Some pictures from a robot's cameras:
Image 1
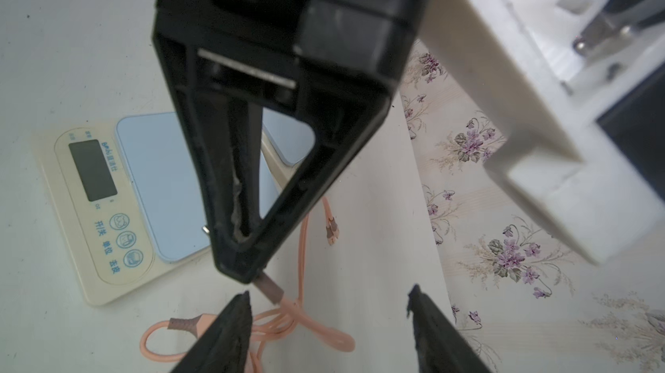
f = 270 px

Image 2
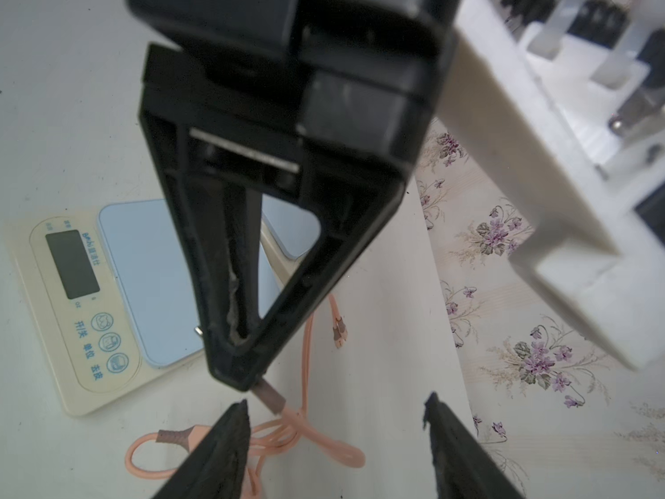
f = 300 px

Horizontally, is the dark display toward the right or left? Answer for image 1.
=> left
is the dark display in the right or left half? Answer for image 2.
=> left
